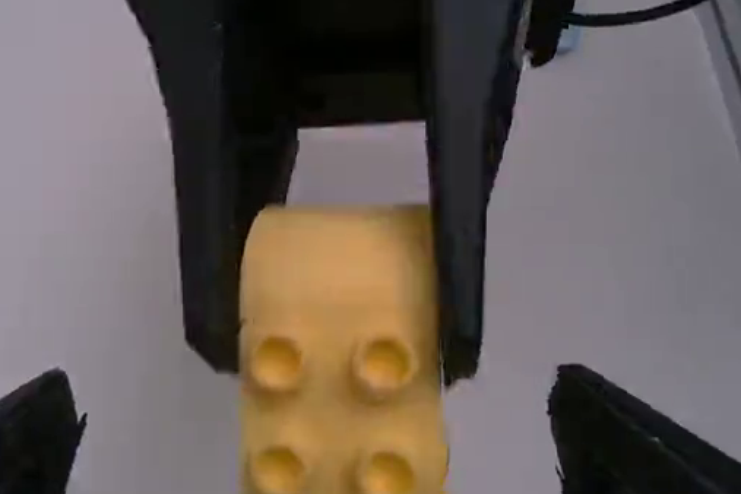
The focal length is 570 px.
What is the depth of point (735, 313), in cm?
35.1
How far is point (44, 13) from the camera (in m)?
0.429
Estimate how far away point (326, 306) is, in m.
0.083
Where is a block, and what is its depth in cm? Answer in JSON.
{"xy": [344, 348], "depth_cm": 8.1}
